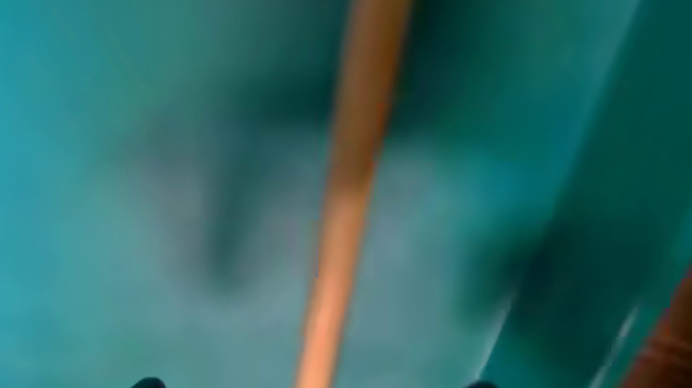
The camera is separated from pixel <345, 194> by 9.4 cm.
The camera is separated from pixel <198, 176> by 9.4 cm.
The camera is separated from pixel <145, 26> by 8.3 cm.
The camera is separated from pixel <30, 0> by 8.3 cm.
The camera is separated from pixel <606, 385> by 8.8 cm.
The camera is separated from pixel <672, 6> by 7.4 cm.
